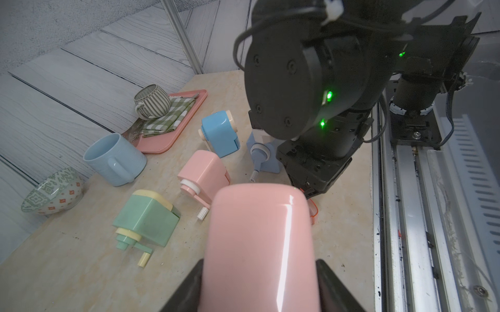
Prompt: From where this photo was taken, how far away is the pale blue sharpener located at [217, 131]?
Response: 0.360 meters

Prompt: How wide is the pale blue sharpener located at [217, 131] where the fingers would close on it?
Response: 0.075 meters

Prompt: Guess how far the pink sharpener located at [204, 176] is from the lens.
Response: 0.281 meters

Prompt: how far away is the tray located at [157, 144] from the pink sharpener located at [204, 176]
Response: 0.294 meters

